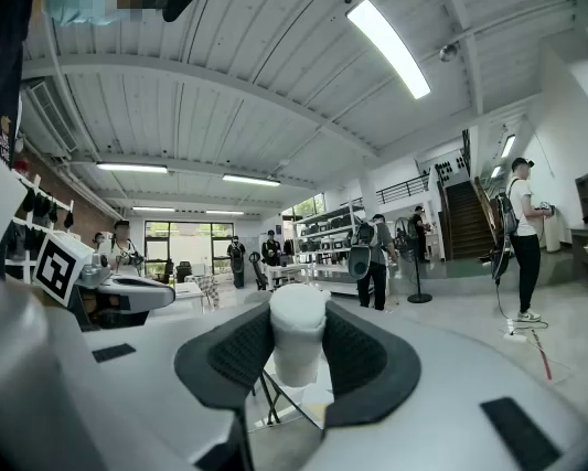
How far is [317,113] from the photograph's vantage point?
1.995 metres

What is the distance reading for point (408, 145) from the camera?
247.7cm

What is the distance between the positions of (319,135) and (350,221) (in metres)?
1.723

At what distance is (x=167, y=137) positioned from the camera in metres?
2.003

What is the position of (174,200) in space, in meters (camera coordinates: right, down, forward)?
(-3.408, -0.944, 4.113)

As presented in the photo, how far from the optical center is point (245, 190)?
4.587 meters

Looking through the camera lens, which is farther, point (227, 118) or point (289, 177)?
point (289, 177)

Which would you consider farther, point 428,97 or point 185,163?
point 185,163

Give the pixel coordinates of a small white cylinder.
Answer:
(300, 342)

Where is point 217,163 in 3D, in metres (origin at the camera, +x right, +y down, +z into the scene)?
(-1.573, -1.443, 3.051)

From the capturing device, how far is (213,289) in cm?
350.3

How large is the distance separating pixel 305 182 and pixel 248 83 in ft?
10.283

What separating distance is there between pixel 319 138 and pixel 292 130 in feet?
1.714

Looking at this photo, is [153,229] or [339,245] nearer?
[339,245]

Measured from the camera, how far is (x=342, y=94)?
1651 mm

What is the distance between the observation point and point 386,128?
231.1 cm

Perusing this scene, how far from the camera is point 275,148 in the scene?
2.807 meters

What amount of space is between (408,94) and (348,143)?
1.222 meters
